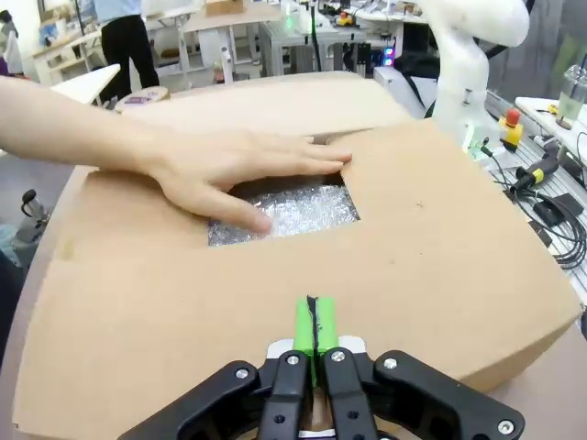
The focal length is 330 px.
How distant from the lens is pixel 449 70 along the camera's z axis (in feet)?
1.910

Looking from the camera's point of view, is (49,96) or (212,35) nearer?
(49,96)

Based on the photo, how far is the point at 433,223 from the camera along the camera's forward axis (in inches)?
8.21

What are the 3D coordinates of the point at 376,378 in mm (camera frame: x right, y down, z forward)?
(27, 48, 94)

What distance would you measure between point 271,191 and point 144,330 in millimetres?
150

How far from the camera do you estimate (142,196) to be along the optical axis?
0.256 m

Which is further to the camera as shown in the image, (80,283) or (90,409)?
(80,283)

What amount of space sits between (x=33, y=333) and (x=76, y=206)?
0.127m

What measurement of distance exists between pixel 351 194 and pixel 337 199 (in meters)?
0.018

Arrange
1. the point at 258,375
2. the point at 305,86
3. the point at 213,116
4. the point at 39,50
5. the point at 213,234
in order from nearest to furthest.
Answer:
1. the point at 258,375
2. the point at 213,234
3. the point at 213,116
4. the point at 305,86
5. the point at 39,50

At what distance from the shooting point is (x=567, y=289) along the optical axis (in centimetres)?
15.2

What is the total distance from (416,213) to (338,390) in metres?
0.159

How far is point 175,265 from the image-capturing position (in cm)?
19.1

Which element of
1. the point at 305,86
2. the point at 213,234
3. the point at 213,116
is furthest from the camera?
the point at 305,86

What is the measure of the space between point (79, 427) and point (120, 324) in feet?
0.212

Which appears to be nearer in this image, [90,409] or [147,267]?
[90,409]

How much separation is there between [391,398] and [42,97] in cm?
35.2

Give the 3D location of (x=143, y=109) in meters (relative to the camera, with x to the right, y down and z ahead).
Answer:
(-0.183, -0.141, 0.367)

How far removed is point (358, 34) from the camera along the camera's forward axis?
1.775 metres

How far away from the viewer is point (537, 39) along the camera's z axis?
2210 millimetres

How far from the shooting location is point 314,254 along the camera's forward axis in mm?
194

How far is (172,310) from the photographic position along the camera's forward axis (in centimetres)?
16.9

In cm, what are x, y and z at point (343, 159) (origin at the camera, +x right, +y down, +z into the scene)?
(4.3, -5.2, 26.8)
